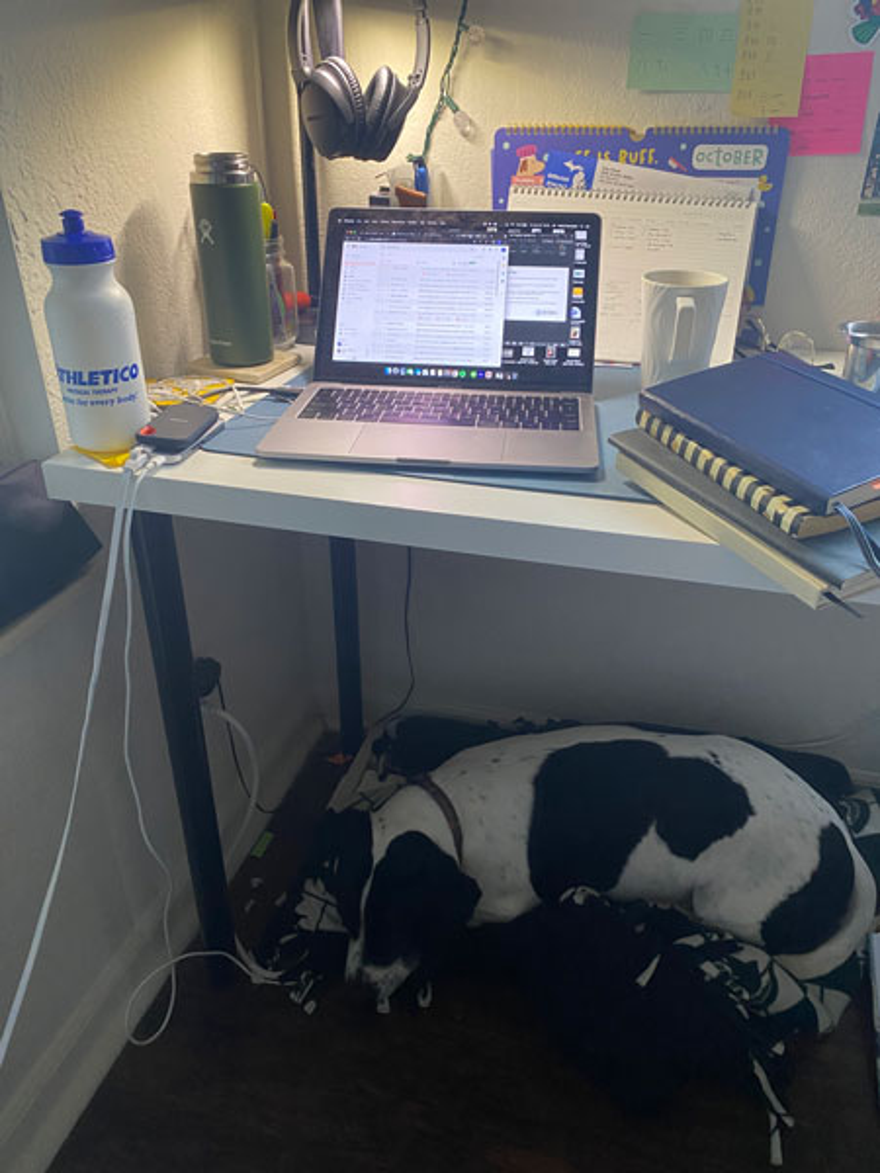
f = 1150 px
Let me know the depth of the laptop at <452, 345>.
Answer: 117.7cm.
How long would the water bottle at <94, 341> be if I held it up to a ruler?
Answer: 21.9cm.
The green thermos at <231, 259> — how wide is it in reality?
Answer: 6.8cm.
